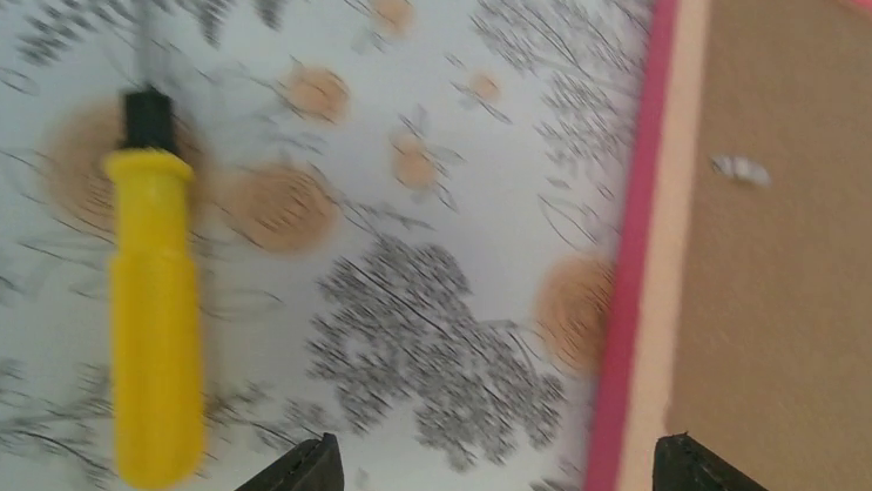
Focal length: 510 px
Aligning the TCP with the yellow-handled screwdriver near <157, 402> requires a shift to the left.
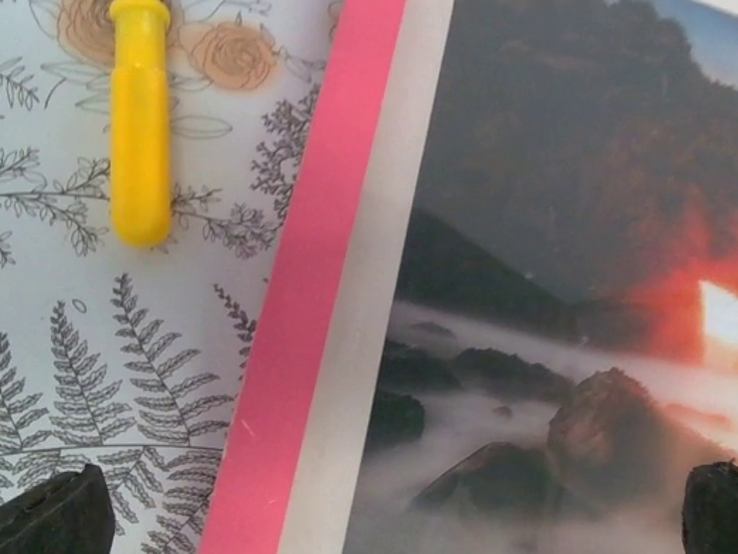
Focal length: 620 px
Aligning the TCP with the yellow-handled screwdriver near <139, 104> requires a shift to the left.
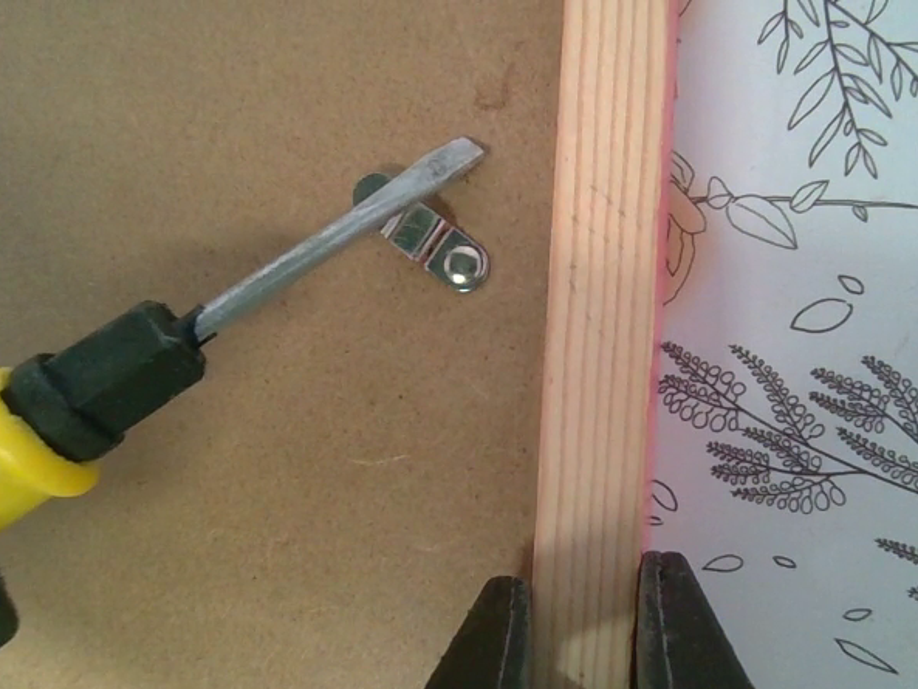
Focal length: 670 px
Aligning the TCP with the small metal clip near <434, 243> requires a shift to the left.
